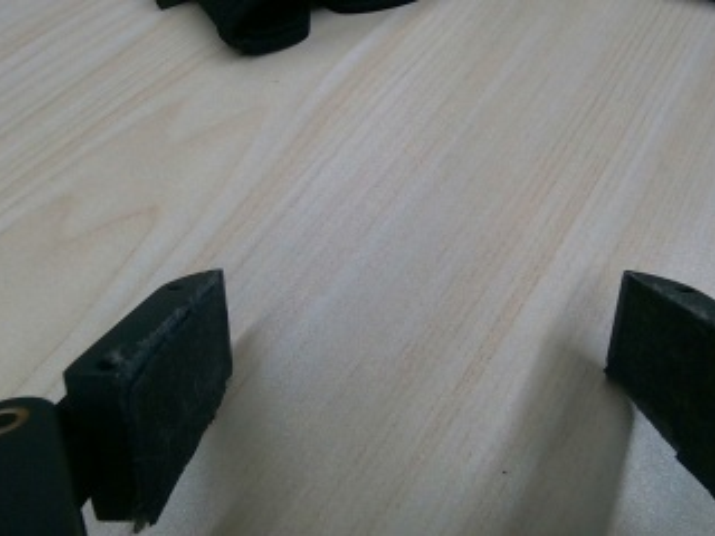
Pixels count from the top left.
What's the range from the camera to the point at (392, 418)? ~4.0 inches
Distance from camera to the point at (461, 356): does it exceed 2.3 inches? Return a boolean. true
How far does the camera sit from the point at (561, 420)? ~3.9 inches
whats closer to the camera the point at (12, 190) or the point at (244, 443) the point at (244, 443)
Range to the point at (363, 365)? ~4.2 inches
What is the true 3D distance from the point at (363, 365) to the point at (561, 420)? ~1.7 inches
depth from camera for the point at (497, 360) ~4.1 inches
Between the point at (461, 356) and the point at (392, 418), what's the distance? ~0.8 inches
